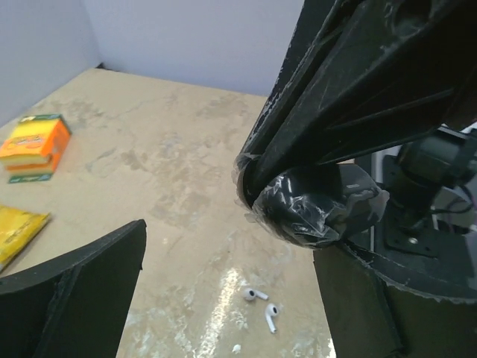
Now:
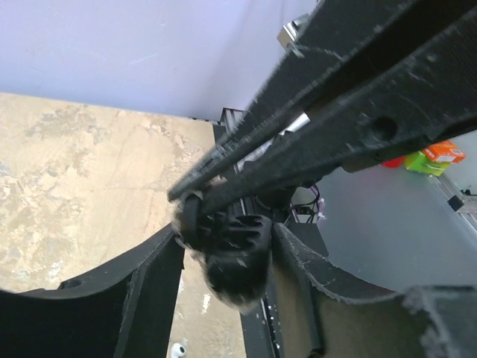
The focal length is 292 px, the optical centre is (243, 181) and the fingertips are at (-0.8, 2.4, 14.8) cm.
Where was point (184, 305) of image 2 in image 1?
[287, 275]
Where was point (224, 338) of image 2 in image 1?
[318, 318]
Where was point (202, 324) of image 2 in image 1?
[300, 297]
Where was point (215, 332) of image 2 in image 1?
[310, 308]
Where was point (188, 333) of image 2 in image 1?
[285, 301]
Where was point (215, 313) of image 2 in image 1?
[316, 292]
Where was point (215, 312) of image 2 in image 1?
[317, 291]
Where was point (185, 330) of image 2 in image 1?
[283, 296]
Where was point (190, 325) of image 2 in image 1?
[288, 294]
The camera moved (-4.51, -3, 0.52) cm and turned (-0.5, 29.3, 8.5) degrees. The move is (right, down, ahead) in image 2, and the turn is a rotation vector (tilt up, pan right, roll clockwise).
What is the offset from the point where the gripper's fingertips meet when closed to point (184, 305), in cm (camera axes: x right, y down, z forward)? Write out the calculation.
Match in image 1: (287, 275)
Lens distortion: small
With the camera's turn undone = (287, 275) rotated by (0.5, -29.3, -8.5) degrees = (148, 280)
Parallax in x = 148 - 184 = -36 px
Pixels from centre = 148 - 243 = -95 px
Depth = (focal length * move right - pixels from centre * move ahead) / parallax = (292 * (-4.51) - (-95) * 0.52) / (-36) = (-1316.92 - (-49.4)) / (-36) = -1267.52 / (-36) = 35.2 cm
Right of the camera = (x - centre x) * depth / focal length = (184 - 243) * 35.2 / 292 = -7.1 cm
Down from the camera = (y - centre y) * depth / focal length = (305 - 181) * 35.2 / 292 = 14.9 cm
From the fingertips = (right, down, depth) - fingertips = (-7.1, 14.9, 35.2) - (-0.8, 2.4, 14.8) = (-6.3, 12.5, 20.4) cm
Between the fingers? no
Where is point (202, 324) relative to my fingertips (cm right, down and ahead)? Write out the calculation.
Match in image 1: (300, 297)
Lens distortion: small
With the camera's turn undone = (300, 297) rotated by (0.5, -29.3, -8.5) degrees = (165, 298)
Parallax in x = 165 - 202 = -37 px
Pixels from centre = 165 - 243 = -78 px
Depth = (focal length * move right - pixels from centre * move ahead) / parallax = (292 * (-4.51) - (-78) * 0.52) / (-37) = (-1316.92 - (-40.56)) / (-37) = -1276.36 / (-37) = 34.5 cm
Right of the camera ~ -4.9 cm
Down from the camera ~ 17.1 cm
From the fingertips = (right, down, depth) - fingertips = (-4.9, 17.1, 34.5) - (-0.8, 2.4, 14.8) = (-4.1, 14.7, 19.7) cm
Between the fingers? no
